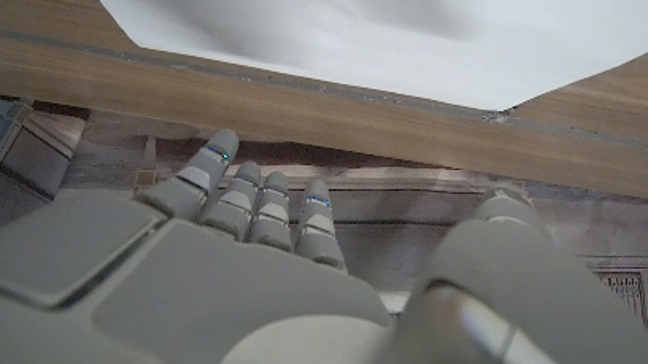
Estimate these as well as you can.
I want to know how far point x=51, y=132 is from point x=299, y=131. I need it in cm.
roughly 35.4 centimeters
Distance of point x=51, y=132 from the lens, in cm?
Point x=51, y=132 sits about 51.0 centimeters away.
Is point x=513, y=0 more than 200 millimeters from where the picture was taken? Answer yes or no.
No.
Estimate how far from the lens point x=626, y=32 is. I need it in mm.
I'd estimate 151 millimeters.
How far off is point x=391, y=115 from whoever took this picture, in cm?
33.5 centimeters, roughly.
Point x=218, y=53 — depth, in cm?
Depth: 25.0 centimeters.
